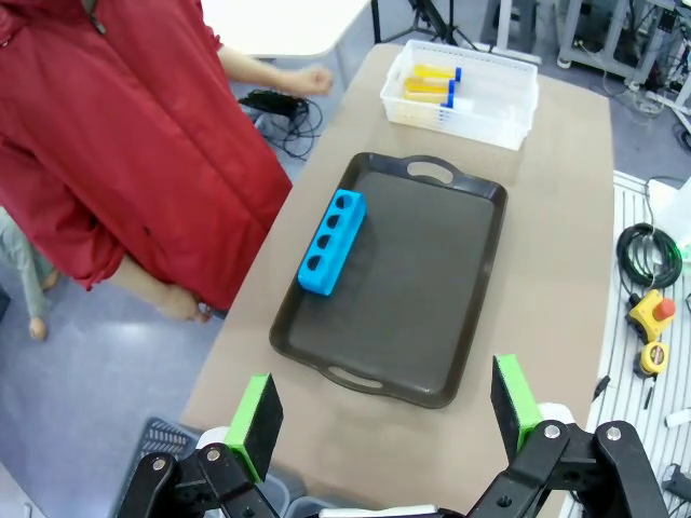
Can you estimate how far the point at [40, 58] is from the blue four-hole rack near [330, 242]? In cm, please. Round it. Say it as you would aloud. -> Fifty-one centimetres.
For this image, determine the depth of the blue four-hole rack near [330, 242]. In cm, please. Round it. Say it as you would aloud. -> Sixty-one centimetres.
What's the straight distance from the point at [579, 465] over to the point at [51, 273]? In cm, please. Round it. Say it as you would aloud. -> Two hundred fifty-three centimetres.
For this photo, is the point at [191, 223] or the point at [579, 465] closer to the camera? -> The point at [579, 465].
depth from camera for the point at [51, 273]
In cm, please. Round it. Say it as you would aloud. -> One hundred eighty-four centimetres.
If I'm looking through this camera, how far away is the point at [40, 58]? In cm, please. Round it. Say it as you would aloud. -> Thirty-four centimetres.
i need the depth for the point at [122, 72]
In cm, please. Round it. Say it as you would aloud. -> Forty-five centimetres.
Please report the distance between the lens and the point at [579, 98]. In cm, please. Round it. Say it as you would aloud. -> Seventy-three centimetres.
